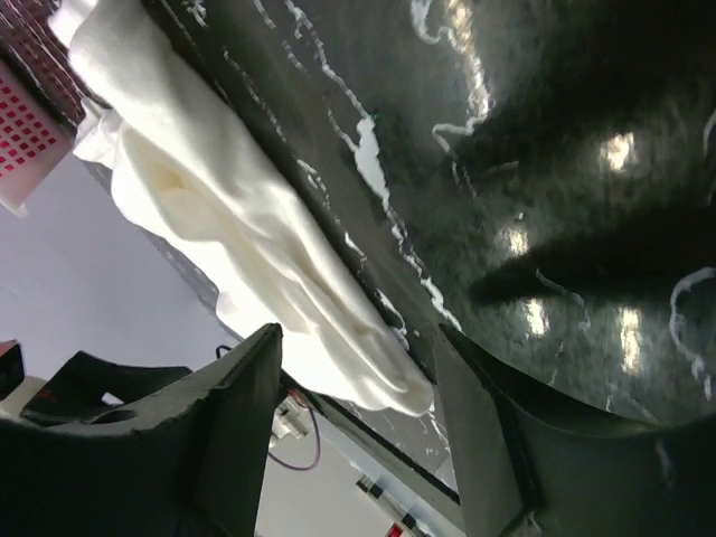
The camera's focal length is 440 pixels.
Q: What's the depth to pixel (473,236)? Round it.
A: 12 centimeters
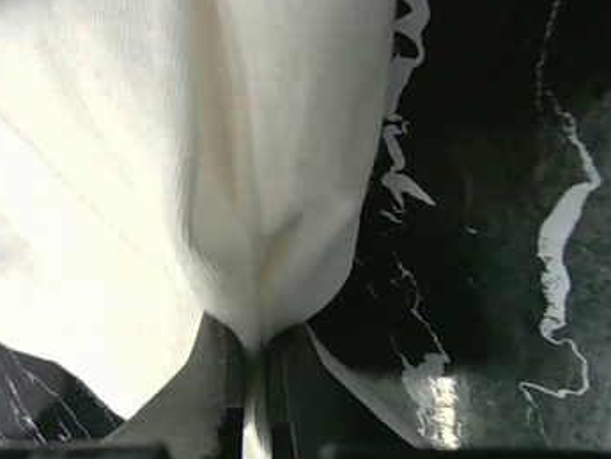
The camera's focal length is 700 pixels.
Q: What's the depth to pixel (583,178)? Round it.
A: 15 centimeters
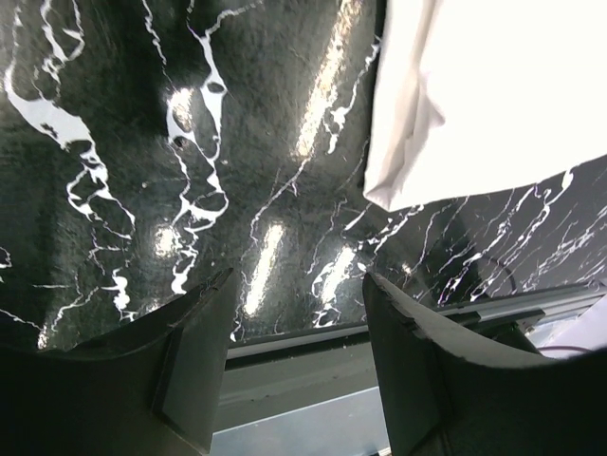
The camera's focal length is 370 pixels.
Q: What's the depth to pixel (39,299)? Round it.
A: 20 centimeters
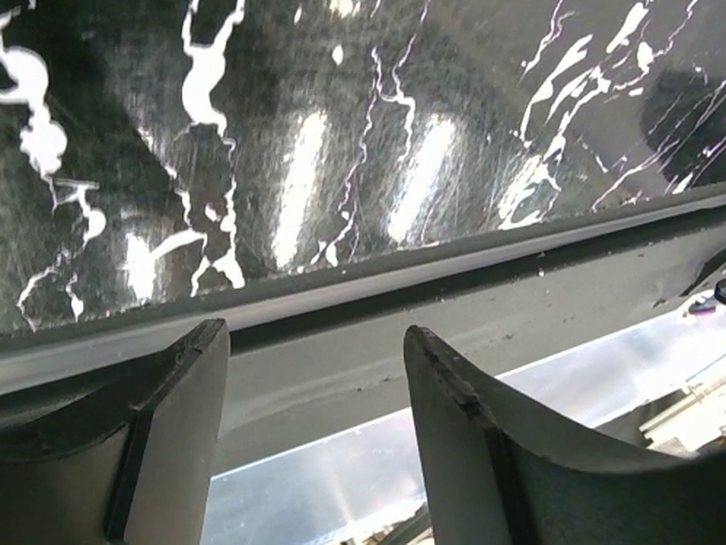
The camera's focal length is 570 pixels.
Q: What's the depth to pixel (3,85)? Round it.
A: 10 centimeters
